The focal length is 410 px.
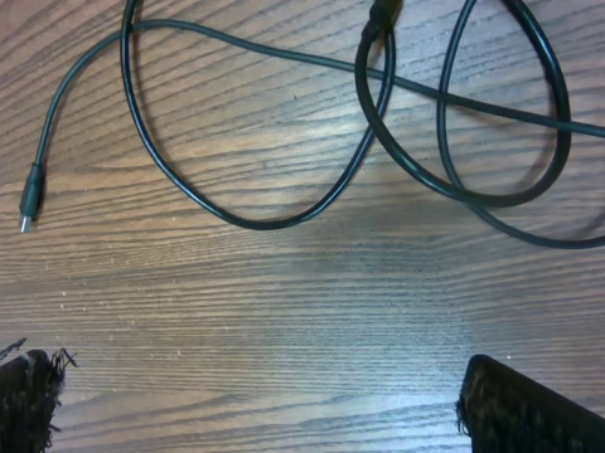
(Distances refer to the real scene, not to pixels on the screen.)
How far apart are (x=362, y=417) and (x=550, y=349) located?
107 mm

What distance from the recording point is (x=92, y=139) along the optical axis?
0.252m

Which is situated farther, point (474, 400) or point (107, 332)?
point (107, 332)

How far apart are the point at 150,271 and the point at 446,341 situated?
0.183 m

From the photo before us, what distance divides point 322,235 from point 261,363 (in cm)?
9.2

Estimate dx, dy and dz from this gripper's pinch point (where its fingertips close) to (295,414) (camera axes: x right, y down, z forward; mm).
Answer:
(4, 84, 162)

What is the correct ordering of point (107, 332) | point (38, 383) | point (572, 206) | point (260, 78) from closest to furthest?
point (38, 383) → point (572, 206) → point (260, 78) → point (107, 332)

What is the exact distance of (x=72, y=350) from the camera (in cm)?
29.2

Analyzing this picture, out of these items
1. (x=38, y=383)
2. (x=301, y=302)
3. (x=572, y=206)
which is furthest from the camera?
(x=301, y=302)

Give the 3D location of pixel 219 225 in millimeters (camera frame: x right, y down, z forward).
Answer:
(-50, 0, 243)

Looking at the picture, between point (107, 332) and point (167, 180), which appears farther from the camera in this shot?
point (107, 332)

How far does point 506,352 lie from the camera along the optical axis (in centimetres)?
22.0

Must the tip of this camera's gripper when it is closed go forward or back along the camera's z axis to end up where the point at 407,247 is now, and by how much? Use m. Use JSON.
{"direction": "forward", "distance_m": 0.126}

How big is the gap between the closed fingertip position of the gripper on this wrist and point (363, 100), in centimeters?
11.1

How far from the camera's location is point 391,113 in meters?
0.209

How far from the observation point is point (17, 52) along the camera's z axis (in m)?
0.252

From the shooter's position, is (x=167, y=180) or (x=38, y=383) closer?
(x=38, y=383)

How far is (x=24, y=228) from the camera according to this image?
0.884 feet

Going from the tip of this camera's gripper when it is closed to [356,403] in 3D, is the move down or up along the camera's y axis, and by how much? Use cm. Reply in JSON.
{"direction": "down", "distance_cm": 7.0}

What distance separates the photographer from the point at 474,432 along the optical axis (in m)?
0.096

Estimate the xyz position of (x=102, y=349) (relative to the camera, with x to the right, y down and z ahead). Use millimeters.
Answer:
(-145, 89, 284)

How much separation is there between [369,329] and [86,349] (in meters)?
0.207

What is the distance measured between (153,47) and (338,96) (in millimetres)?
113

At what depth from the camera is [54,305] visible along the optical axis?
11.31 inches

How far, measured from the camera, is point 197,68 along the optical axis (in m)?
0.227

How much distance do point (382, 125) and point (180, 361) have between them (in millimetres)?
205

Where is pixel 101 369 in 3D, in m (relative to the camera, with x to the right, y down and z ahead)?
(-0.148, 0.105, 0.288)
